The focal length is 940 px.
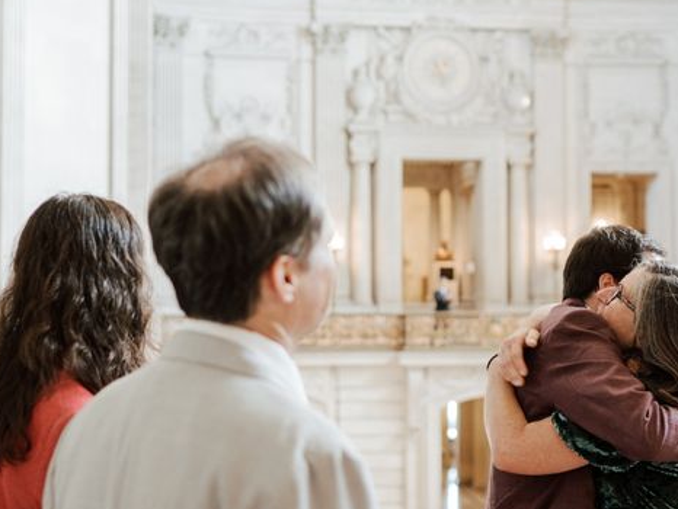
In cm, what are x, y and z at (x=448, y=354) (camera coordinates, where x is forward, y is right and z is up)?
(1787, 209, -189)

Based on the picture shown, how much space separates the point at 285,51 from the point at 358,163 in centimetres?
289

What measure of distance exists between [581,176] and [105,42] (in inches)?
455

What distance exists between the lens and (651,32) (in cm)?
2138

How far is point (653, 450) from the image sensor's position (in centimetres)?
216

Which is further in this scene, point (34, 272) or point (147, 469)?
point (34, 272)

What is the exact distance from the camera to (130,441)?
57.8 inches

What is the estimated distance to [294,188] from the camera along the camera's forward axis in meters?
1.50

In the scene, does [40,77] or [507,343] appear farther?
[40,77]

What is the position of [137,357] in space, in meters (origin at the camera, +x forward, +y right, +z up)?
(2.30, -0.49, -0.25)

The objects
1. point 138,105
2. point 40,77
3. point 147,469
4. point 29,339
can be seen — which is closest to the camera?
point 147,469

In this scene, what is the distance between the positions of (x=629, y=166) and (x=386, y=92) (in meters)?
5.85

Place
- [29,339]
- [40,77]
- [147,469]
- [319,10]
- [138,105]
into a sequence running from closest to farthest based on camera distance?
[147,469] → [29,339] → [40,77] → [138,105] → [319,10]

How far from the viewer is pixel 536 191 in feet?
68.7

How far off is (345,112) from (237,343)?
1948cm

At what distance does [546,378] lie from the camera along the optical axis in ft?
7.65

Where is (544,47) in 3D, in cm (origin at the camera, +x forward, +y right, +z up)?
(2103, 455, 458)

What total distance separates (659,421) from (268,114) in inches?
741

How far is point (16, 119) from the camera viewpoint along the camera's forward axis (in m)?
10.4

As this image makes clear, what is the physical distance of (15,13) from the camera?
1020cm

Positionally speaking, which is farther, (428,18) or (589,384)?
(428,18)

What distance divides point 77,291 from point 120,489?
81cm

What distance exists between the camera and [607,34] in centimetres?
2132
